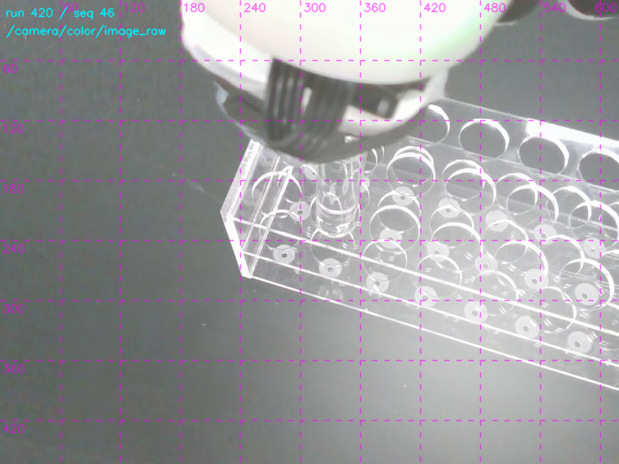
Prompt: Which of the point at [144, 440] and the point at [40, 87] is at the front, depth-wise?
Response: The point at [144, 440].

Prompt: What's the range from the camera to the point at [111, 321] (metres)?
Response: 0.283 m.

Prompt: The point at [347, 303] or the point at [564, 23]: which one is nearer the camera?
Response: The point at [347, 303].

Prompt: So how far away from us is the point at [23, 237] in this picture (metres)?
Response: 0.301 m.

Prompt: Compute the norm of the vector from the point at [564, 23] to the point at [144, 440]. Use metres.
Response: 0.318 m.

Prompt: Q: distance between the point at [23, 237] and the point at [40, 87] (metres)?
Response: 0.091 m.

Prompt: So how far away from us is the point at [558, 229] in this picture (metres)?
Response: 0.291 m.

